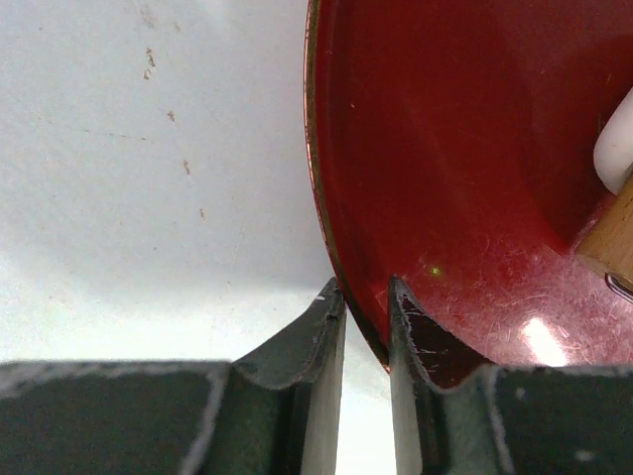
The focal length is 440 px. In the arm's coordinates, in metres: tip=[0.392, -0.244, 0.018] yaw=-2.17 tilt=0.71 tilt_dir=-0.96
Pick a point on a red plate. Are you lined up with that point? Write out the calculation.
Red plate: at (468, 82)
Where the gripper would land if it went straight down: (367, 288)
Gap right in the image ≈ 0.035 m
Gap up in the image ≈ 0.068 m
Image right, in the arm's axes = (cos(yaw), sin(yaw)) = (cos(-2.17), sin(-2.17)) = (-0.564, -0.826)
Image up, in the arm's axes = (-sin(yaw), cos(yaw)) = (0.826, -0.564)
Move = gap right × image right + gap up × image up = 0.035 × (-0.564, -0.826) + 0.068 × (0.826, -0.564) = (0.036, -0.067) m
Goal = tip + move = (0.392, -0.244) + (0.036, -0.067) = (0.428, -0.311) m
Distance to move = √(0.036² + (-0.067)²) = 0.076 m
Lined up (within 0.02 m)? 0.076 ≥ 0.02, so no
